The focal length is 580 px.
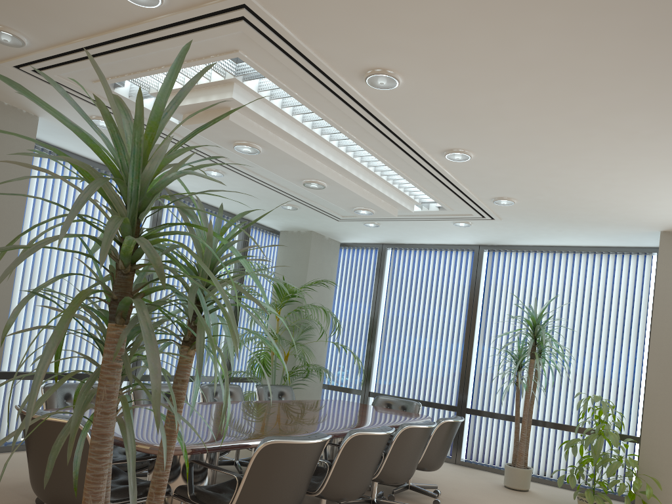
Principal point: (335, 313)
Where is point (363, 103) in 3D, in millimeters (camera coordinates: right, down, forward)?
(180, -1390, 3825)

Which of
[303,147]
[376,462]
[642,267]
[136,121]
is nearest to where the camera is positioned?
[136,121]

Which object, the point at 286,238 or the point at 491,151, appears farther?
the point at 286,238

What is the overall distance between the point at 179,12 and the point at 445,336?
607 cm

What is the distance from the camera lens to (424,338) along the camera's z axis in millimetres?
8495

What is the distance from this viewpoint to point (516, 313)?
7.85 meters

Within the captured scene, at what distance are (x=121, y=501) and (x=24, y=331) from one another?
92.0 inches

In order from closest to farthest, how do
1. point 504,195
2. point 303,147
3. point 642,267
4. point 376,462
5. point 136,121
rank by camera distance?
point 136,121 → point 376,462 → point 303,147 → point 504,195 → point 642,267

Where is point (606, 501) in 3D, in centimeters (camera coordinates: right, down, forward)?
(285, 198, 610)

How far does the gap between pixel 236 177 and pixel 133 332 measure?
4931mm

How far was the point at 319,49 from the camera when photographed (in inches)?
127

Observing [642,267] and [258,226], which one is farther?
[258,226]

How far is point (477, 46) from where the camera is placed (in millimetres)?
2996

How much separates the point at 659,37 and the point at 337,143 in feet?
8.39

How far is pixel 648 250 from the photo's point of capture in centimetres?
696

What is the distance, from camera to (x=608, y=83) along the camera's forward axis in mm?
3198

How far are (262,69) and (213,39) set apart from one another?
1.23 ft

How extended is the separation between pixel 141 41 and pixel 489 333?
5.91 meters

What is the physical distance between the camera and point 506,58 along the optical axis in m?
3.08

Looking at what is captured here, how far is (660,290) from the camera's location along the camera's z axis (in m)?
6.09

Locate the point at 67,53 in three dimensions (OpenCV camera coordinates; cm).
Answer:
(-169, -164, 365)

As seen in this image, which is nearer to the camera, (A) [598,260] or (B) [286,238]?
(A) [598,260]

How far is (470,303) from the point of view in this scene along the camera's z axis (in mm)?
8036
